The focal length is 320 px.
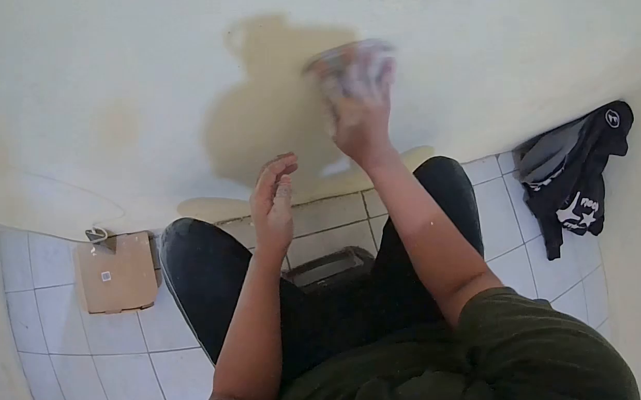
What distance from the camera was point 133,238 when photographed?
36.05 inches

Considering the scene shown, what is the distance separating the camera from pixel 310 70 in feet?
1.142

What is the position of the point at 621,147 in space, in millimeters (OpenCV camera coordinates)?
(1113, -159, 765)

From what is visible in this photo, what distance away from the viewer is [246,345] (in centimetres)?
40.1

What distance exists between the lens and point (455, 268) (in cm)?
39.1

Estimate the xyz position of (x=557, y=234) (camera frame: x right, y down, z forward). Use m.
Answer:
(0.957, 0.165, 1.026)

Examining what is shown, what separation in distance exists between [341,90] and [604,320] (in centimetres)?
172.7

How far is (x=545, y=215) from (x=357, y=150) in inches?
41.20

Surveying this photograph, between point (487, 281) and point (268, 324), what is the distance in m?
0.307

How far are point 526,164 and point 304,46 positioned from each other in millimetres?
1081

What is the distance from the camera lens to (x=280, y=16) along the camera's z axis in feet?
0.825

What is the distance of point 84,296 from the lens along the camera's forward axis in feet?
2.787

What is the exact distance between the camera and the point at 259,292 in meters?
0.421

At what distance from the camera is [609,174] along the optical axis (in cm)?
86.7

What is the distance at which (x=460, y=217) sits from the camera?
1.913ft

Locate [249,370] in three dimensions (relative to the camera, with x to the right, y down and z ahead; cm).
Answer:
(-9.8, 23.7, 38.8)

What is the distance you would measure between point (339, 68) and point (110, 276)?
39.07 inches
